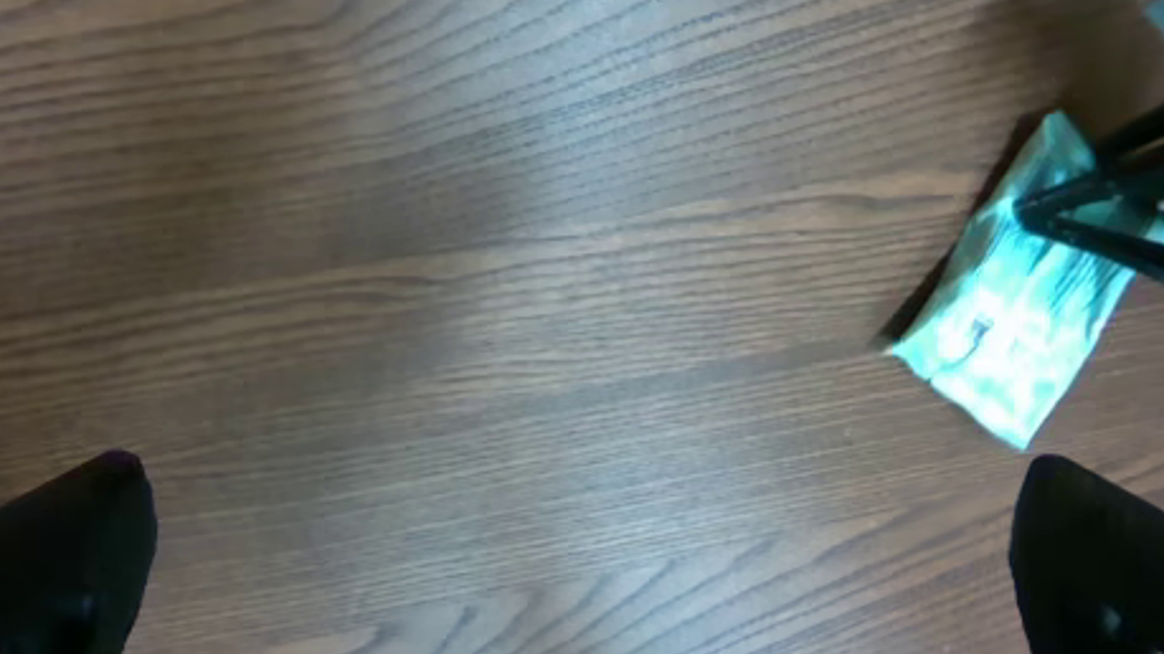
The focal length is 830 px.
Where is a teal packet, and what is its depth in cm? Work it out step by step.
Location: (1000, 340)
Opposite edges: (963, 231), (1105, 325)
Apparent size = √((1105 − 963)² + (325 − 231)²) = 170 px
Physical size ≈ 8.0 cm
Depth = focal length × physical size ÷ apparent size = 830 × 8.0 ÷ 170 = 39.1 cm
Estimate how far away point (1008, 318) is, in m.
0.373
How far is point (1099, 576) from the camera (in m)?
0.073
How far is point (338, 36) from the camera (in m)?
0.326
